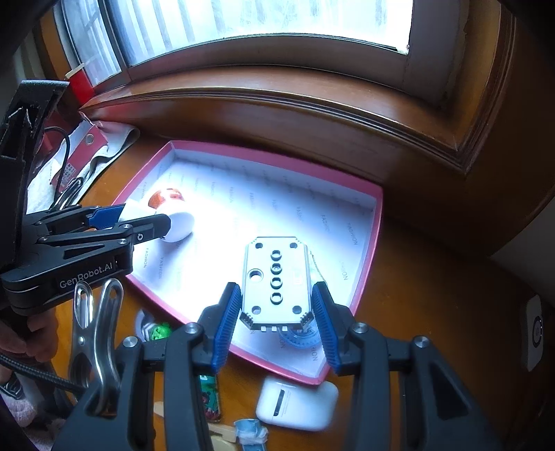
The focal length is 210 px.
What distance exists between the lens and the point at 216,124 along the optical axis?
22.8 cm

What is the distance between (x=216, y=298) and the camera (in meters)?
0.170

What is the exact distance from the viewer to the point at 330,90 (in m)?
0.162

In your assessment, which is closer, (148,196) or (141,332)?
(141,332)

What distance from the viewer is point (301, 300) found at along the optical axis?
118 mm

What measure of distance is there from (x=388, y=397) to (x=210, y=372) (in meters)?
0.061

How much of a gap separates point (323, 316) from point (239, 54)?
33.5 cm

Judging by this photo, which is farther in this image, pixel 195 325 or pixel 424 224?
pixel 424 224

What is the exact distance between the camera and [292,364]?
5.43 inches

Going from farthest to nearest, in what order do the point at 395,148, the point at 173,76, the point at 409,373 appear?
the point at 173,76 > the point at 395,148 > the point at 409,373

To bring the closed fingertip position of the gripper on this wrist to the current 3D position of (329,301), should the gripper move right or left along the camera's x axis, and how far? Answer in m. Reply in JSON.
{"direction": "right", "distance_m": 0.024}

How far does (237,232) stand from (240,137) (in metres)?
0.114

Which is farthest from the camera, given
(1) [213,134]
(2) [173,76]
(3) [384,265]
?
(2) [173,76]

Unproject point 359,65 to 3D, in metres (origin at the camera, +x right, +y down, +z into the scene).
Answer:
(0.090, -0.187, 0.171)

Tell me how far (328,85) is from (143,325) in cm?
27.9

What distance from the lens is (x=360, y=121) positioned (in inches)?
5.57

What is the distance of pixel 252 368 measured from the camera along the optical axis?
0.459 feet

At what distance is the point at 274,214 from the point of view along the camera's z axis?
20.7cm

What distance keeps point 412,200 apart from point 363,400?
0.174 metres

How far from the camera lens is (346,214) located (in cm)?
20.1

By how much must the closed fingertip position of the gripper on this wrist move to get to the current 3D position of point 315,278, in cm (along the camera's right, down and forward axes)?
(2.6, -0.3, 2.5)

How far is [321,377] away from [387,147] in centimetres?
17.0

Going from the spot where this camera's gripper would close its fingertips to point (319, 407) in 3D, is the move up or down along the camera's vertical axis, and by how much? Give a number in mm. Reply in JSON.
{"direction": "down", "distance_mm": 81}

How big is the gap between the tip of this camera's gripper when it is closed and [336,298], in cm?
5.7

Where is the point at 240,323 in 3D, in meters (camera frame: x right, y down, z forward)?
(-0.030, 0.072, 0.156)

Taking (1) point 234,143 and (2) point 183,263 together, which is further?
(1) point 234,143

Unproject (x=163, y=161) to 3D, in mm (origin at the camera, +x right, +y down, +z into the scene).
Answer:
(-160, -99, 254)
